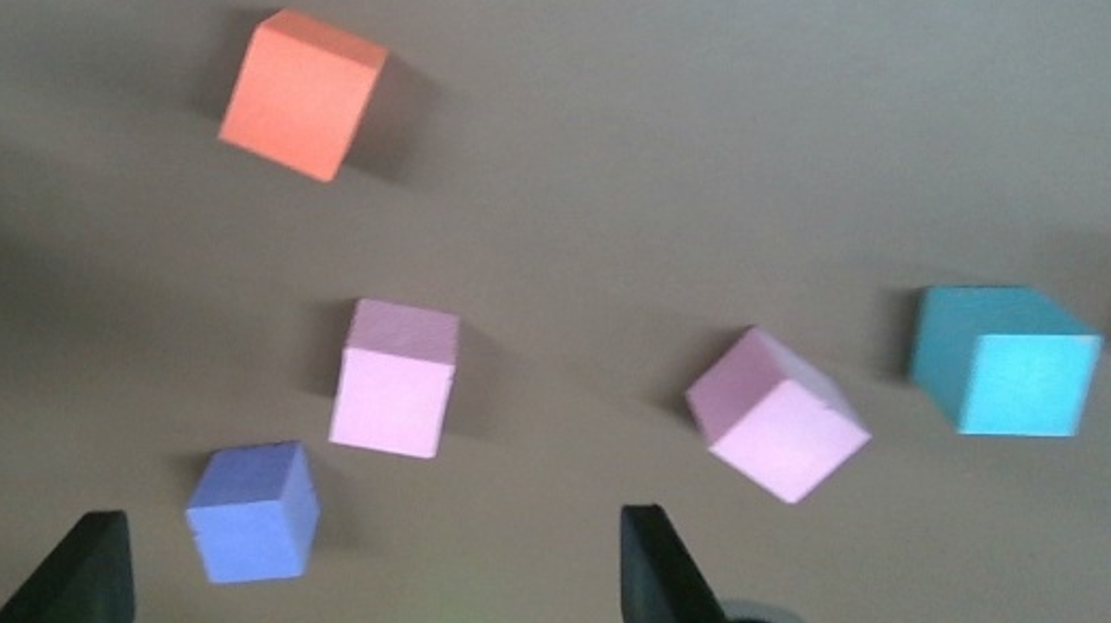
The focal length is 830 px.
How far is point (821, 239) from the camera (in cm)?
47.2
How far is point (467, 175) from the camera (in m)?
0.47
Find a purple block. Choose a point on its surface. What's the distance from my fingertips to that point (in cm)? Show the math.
Where the fingertips would meet: pixel (377, 518), depth ≈ 16.4 cm
Purple block: pixel (258, 514), depth ≈ 48.8 cm
Ahead = object depth - fingertip depth = 48.8 - 16.4 = 32.4 cm
Right of the fingertips ≈ -9.2 cm
Down from the fingertips ≈ 11.6 cm
Total distance = √(ahead² + right² + down²) = √(32.4² + (-9.2)² + 11.6²) = 35.6 cm
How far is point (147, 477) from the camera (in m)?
0.56
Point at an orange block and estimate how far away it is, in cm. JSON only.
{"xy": [304, 93], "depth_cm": 40.0}
